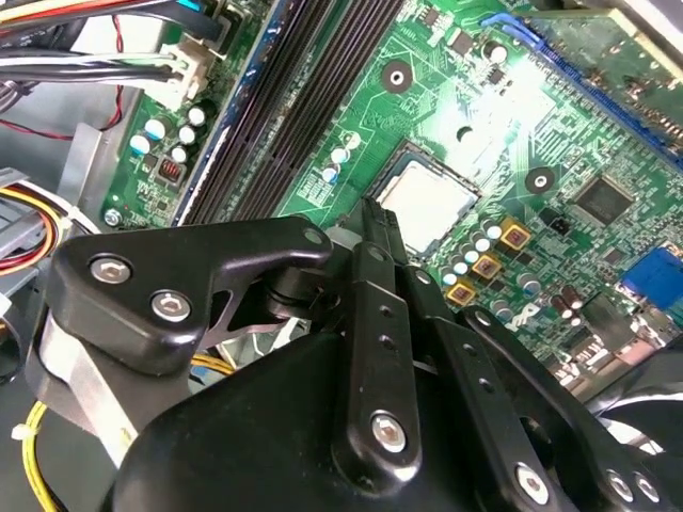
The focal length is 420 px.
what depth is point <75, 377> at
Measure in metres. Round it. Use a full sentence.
From the lens, point <75, 377> is about 0.07 m away.
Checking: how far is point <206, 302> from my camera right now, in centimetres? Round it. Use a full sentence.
Point <206, 302> has a depth from the camera of 8 cm.
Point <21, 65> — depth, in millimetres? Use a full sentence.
Point <21, 65> lies at roughly 111 mm from the camera.
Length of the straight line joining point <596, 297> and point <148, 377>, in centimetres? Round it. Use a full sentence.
distance from point <596, 297> to point <148, 377> is roughly 21 cm
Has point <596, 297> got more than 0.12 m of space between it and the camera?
Yes
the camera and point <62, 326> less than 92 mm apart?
Yes
